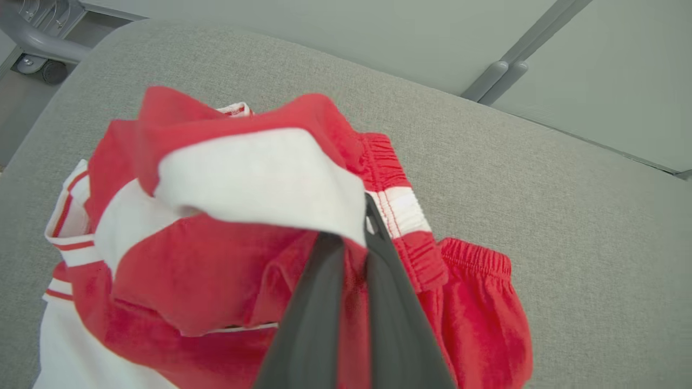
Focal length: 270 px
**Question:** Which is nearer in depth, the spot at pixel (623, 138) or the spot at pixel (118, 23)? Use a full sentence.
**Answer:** Looking at the spot at pixel (623, 138) and the spot at pixel (118, 23), the camera sits closer to the spot at pixel (118, 23).

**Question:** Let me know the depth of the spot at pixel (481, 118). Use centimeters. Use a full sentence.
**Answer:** The depth of the spot at pixel (481, 118) is 30.9 cm.

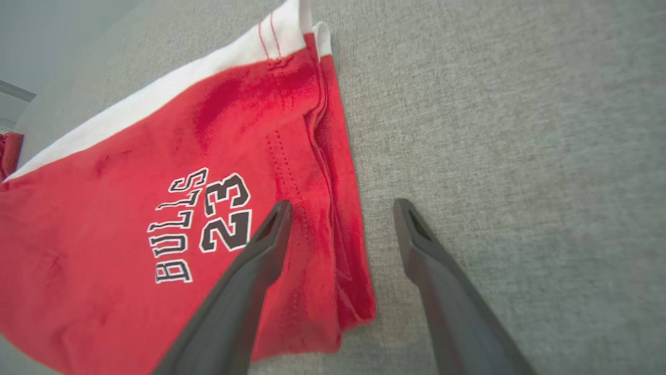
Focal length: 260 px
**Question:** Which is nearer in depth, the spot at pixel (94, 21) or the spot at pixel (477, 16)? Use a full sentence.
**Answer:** Looking at the spot at pixel (94, 21) and the spot at pixel (477, 16), the camera sits closer to the spot at pixel (477, 16).

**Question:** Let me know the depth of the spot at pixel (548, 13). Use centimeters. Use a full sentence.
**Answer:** The depth of the spot at pixel (548, 13) is 8.0 cm.

